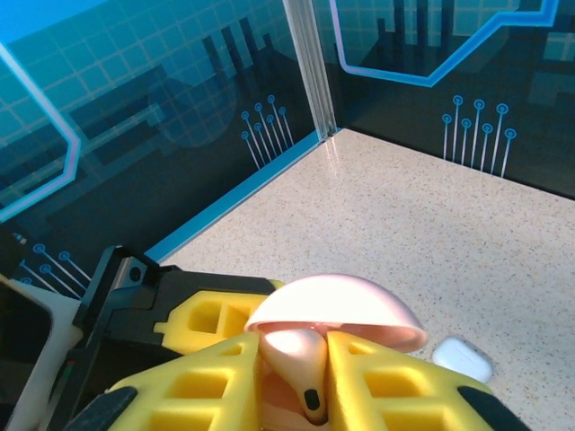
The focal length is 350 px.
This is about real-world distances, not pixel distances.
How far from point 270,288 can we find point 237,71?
2.237ft

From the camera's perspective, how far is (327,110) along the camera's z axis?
865mm

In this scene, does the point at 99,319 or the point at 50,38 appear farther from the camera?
the point at 50,38

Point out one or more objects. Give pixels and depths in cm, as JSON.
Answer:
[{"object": "white case", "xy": [463, 357], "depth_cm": 40.2}, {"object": "pinkish-tan earbud", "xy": [295, 355], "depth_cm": 8.1}]

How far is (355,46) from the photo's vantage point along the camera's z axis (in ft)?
2.27

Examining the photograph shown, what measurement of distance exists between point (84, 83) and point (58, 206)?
0.21 meters

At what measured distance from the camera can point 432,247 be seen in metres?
0.54

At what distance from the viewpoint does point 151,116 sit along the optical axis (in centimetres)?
64.0

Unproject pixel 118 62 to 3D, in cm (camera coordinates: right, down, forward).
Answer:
(-28.0, -25.8, 57.2)

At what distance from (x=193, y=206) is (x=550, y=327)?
2.136 feet

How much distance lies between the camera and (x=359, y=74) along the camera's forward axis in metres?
0.73

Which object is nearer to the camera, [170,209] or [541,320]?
[541,320]

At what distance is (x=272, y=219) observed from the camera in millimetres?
691

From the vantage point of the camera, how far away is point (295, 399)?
0.09m

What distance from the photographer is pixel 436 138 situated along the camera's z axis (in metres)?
0.67

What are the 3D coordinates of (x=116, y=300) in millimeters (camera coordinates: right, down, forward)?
(-63, 30, 127)

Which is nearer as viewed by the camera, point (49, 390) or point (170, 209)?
point (49, 390)

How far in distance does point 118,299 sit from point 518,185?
0.65m
